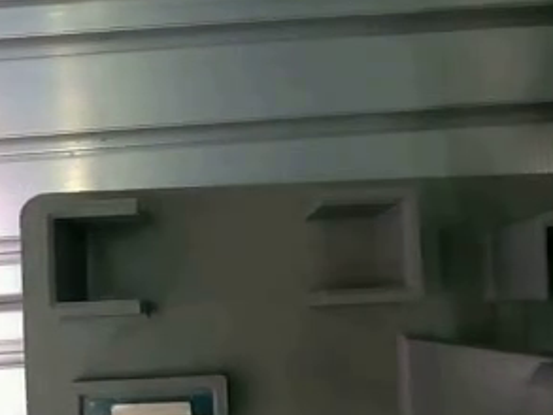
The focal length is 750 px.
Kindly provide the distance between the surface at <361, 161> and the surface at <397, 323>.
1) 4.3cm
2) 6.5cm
2) 6.5cm
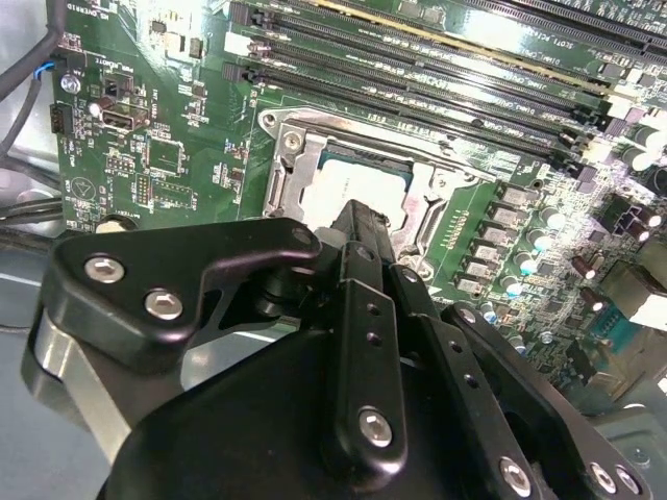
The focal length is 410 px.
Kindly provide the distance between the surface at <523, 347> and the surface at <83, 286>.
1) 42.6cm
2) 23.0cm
2) 23.0cm
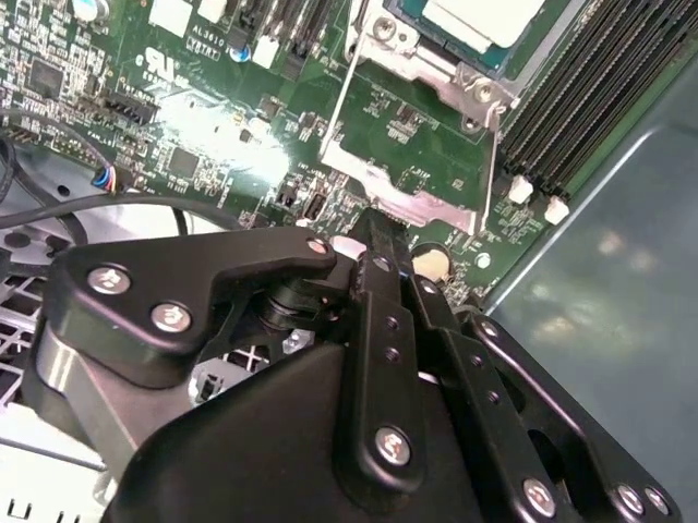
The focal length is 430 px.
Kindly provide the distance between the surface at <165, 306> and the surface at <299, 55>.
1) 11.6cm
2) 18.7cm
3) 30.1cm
1) 11.6cm
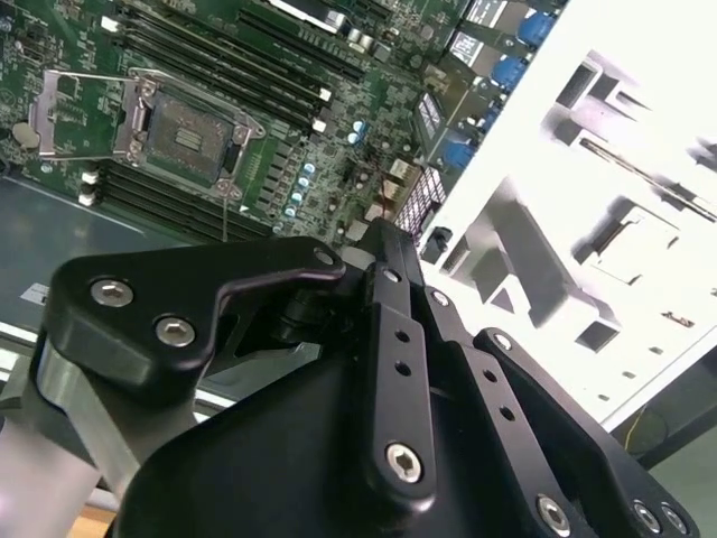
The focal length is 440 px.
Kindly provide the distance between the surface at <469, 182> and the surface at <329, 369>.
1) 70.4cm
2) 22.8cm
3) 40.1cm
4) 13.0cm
4) 13.0cm
